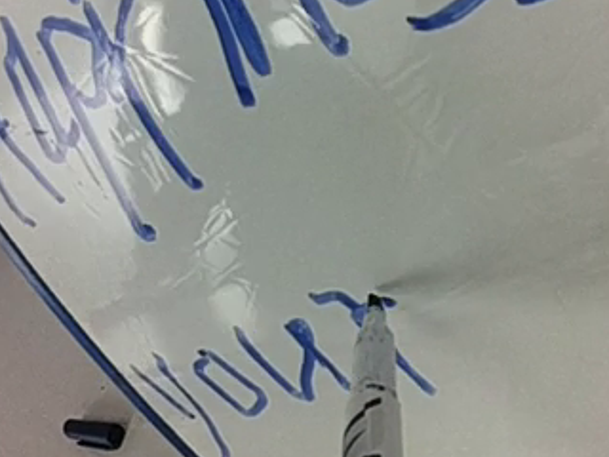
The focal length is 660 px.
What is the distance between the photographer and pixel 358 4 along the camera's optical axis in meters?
0.113

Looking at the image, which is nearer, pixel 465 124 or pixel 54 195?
pixel 465 124

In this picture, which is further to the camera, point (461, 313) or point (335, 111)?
point (461, 313)

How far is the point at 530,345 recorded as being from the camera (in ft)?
0.496

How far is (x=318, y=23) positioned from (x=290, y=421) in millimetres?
126

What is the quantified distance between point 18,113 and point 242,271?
0.230 feet

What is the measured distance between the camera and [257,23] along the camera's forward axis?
12.2cm

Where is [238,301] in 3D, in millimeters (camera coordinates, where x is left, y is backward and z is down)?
(17, -170, 19)

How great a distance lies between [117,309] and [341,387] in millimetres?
69

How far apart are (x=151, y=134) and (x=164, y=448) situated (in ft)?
0.684

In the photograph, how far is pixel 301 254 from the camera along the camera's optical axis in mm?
154

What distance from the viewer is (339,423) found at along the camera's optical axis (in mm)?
190

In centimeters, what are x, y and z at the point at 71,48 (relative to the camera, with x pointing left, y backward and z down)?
(5.3, -13.8, -3.9)

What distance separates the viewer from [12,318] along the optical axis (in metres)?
0.437

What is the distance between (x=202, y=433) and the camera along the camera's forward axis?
0.216 meters

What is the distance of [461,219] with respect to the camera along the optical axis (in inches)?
5.31

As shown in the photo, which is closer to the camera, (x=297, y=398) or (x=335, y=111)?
(x=335, y=111)

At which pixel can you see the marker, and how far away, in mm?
[372,433], 108 mm
